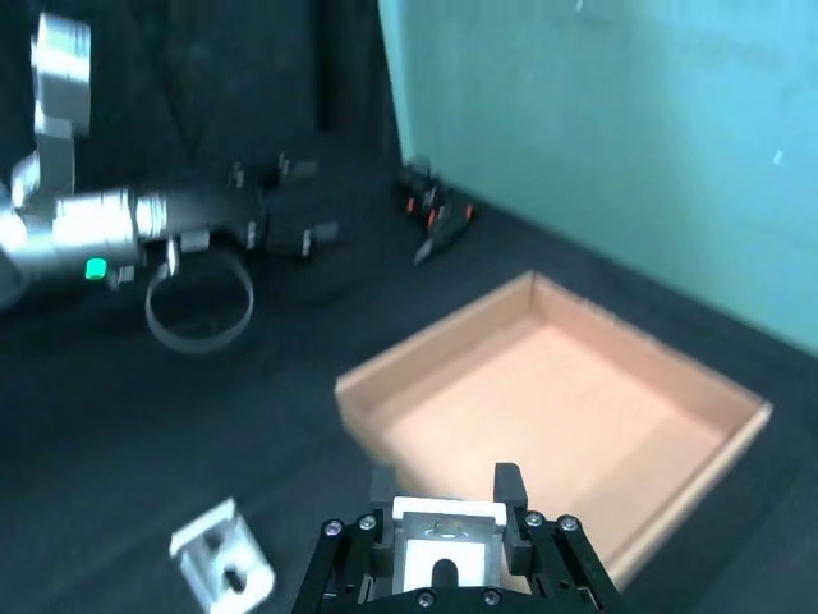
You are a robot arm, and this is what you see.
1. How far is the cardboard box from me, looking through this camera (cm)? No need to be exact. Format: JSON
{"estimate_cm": 36}
